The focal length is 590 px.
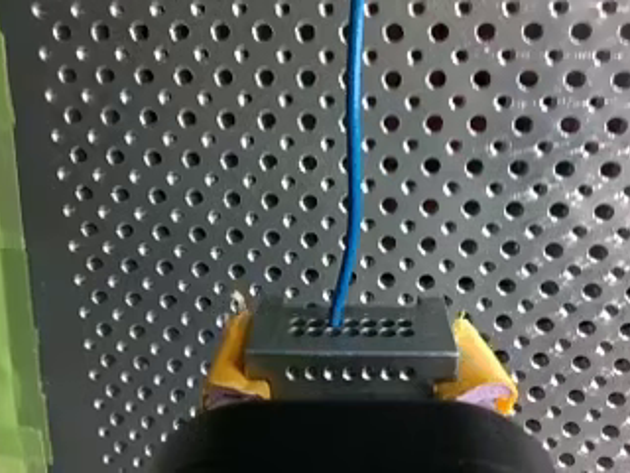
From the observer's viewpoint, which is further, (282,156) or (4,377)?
(4,377)

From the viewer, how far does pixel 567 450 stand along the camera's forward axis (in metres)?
0.314

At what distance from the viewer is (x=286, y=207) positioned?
11.89 inches

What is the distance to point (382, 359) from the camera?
110mm

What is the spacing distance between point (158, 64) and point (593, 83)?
0.659ft

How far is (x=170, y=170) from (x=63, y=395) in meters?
0.161

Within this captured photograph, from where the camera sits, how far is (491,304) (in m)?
0.298

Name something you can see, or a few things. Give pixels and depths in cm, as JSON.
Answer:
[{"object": "connector", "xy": [351, 341], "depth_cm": 11.4}]

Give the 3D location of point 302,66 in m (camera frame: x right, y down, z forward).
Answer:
(-0.006, -0.079, 0.280)

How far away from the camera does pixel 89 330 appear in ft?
1.137

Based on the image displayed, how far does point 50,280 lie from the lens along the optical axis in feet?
1.119

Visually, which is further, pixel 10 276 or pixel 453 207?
pixel 10 276

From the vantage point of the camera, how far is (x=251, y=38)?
0.919ft

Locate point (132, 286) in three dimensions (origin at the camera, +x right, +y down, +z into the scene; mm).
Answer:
(-100, 28, 332)

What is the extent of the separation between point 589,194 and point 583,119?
0.035 m

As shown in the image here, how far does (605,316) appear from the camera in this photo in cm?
28.8

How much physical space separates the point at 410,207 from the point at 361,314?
0.175 meters

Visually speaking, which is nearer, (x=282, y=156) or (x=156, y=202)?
(x=282, y=156)
